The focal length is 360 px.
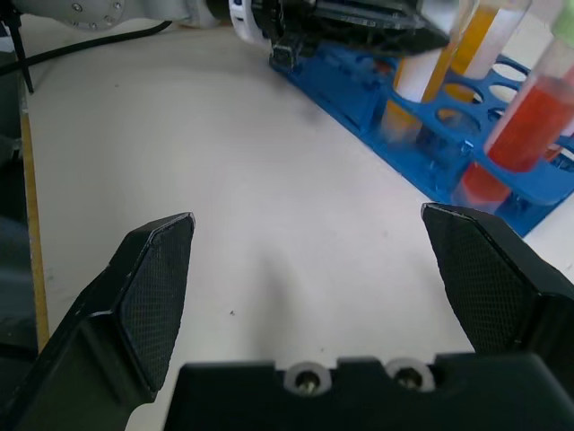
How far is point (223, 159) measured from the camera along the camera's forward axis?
0.228 metres

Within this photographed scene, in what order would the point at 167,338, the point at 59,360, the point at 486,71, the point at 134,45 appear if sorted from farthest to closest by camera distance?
the point at 134,45 → the point at 486,71 → the point at 167,338 → the point at 59,360

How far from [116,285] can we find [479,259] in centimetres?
7.4

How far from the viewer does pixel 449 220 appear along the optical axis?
0.089 metres

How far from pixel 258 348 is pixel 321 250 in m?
0.063

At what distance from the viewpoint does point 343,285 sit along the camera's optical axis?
7.18 inches

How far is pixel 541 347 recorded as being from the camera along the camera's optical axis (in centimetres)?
6.2

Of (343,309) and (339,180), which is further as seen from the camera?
(339,180)

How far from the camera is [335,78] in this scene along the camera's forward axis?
258 mm

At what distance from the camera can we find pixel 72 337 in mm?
55

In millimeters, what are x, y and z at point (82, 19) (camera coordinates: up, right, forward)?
(134, -137, 239)

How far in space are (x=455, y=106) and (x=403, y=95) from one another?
35 mm

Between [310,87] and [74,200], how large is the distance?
0.187 meters

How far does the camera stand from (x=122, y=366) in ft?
0.208

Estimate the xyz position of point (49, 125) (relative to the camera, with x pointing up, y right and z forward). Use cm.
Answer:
(5.8, -15.1, 22.7)

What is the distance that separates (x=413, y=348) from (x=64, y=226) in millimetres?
185

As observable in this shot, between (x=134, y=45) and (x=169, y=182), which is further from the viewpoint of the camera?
(x=134, y=45)

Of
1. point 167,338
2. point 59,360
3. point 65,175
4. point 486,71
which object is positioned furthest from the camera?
point 486,71

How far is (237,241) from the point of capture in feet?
0.622

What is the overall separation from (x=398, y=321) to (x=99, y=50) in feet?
0.987

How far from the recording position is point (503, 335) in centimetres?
6.8

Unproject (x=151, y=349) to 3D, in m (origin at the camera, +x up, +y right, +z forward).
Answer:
(-0.027, -0.026, 0.070)

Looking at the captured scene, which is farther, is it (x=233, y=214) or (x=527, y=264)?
(x=233, y=214)
